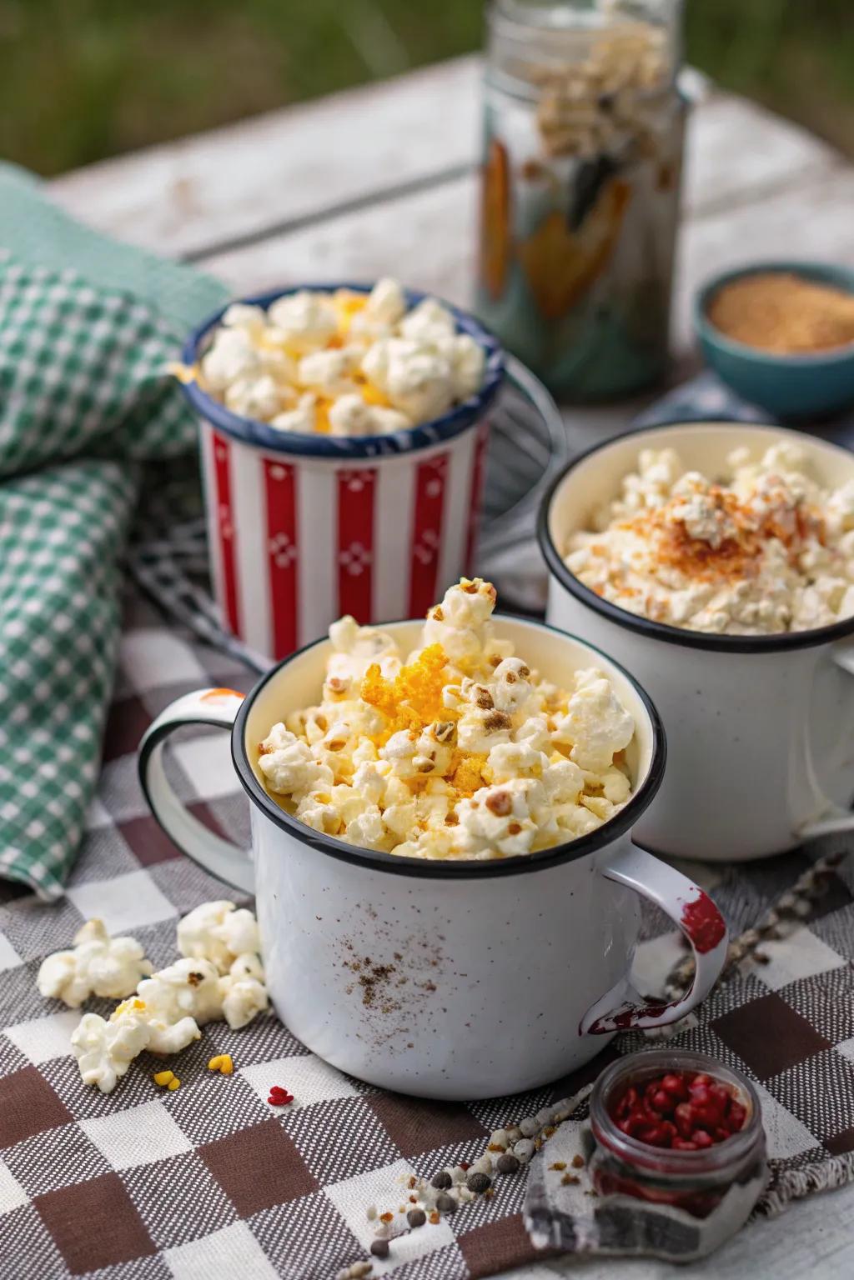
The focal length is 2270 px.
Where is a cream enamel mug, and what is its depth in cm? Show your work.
Pixel: (437, 919)
Endpoints: (145, 792), (698, 1001)
Size in the image = √((698 - 145)² + (1001 - 792)²) = 591 px
Physical size ≈ 12.8 cm
Depth = focal length × physical size / size in the image = 2270 × 12.8 / 591 = 49.2 cm
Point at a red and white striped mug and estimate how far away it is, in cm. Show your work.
Pixel: (337, 507)
Endpoints: (214, 566), (485, 438)
Size in the image = √((485 - 214)² + (566 - 438)²) = 300 px
Physical size ≈ 8.0 cm
Depth = focal length × physical size / size in the image = 2270 × 8.0 / 300 = 60.5 cm
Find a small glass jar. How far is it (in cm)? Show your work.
Pixel: (670, 1170)
Endpoints: (600, 1076), (749, 1213)
Size in the image = √((749 - 600)² + (1213 - 1076)²) = 202 px
Physical size ≈ 4.2 cm
Depth = focal length × physical size / size in the image = 2270 × 4.2 / 202 = 47.2 cm
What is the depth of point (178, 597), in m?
0.654
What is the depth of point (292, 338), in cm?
60.4
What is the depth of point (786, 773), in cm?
54.5
